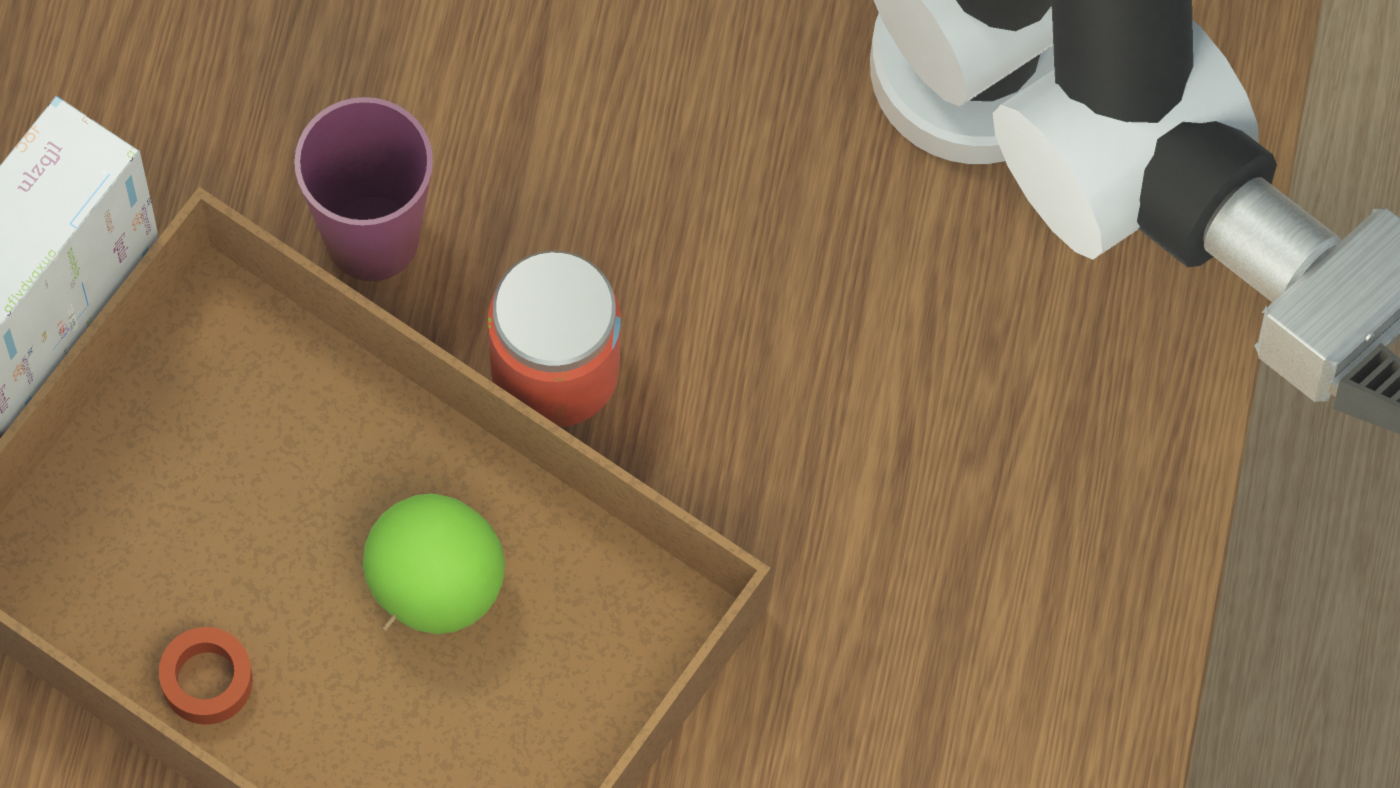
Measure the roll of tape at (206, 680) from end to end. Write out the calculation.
Actual size ≈ 5.3 cm
Edge pixels: (194, 628), (217, 722)
Size in pixels = √((217 - 194)² + (722 - 628)²) = 97 px
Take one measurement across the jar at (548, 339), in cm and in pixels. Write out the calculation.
Actual size ≈ 7.0 cm
Edge pixels: (489, 339), (619, 339)
Size in pixels = 619 - 489 = 130 px
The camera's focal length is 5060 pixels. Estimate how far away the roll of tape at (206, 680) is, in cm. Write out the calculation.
Distance = focal length × actual size / size in pixels = 5060 × 5.3 / 97 = 276.5 cm
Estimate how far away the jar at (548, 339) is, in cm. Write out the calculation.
Distance = focal length × actual size / size in pixels = 5060 × 7.0 / 130 = 272.5 cm
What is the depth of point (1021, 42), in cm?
274.8
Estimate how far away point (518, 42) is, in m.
2.886
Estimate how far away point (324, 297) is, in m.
2.782
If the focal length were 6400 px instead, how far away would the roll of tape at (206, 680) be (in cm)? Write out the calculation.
Distance = focal length × actual size / size in pixels = 6400 × 5.3 / 97 = 349.7 cm
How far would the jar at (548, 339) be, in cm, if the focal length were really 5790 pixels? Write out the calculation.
Distance = focal length × actual size / size in pixels = 5790 × 7.0 / 130 = 311.8 cm
